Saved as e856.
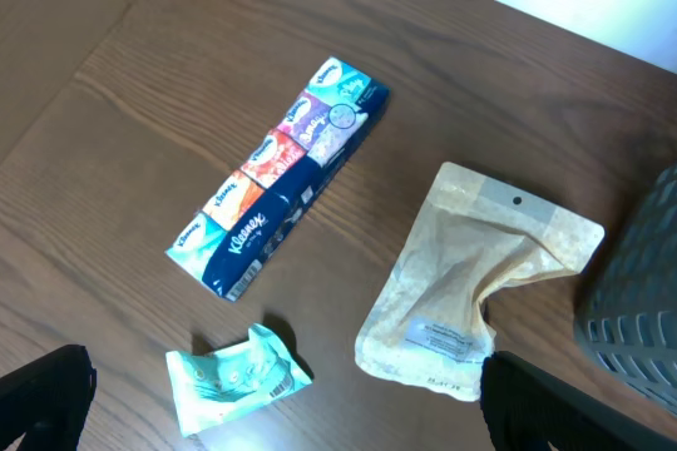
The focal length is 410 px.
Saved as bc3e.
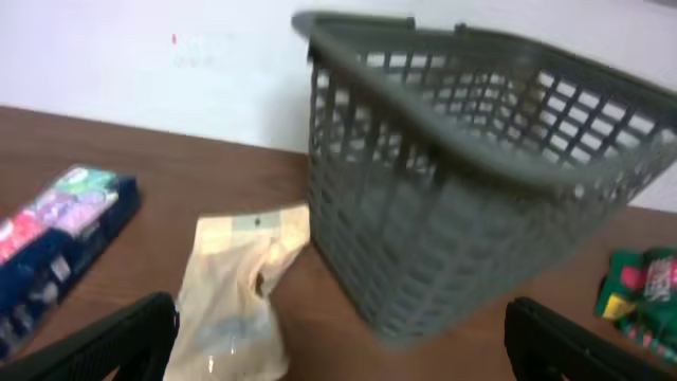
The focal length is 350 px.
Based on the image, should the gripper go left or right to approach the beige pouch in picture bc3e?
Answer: Left
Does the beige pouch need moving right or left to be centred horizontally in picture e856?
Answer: Left
